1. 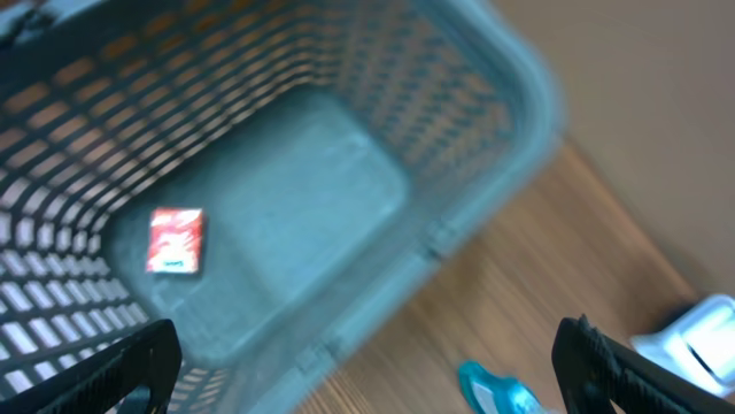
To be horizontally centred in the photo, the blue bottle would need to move left.
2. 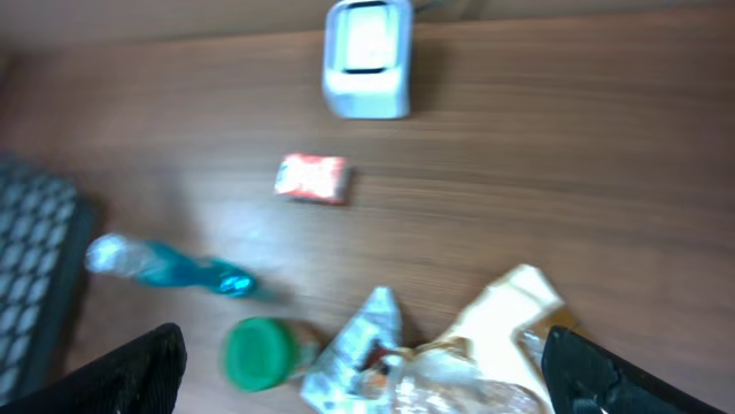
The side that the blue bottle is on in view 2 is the left.
